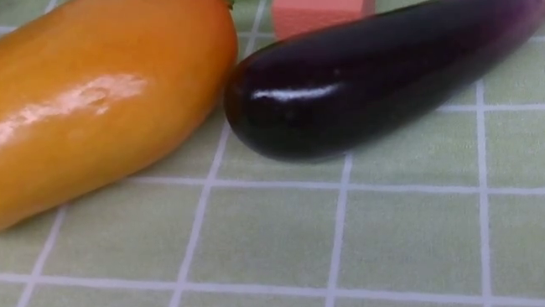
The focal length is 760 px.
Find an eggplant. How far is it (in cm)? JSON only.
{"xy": [336, 85], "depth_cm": 24.5}
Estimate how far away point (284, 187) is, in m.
0.26
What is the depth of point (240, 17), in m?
0.33
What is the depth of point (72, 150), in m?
0.23
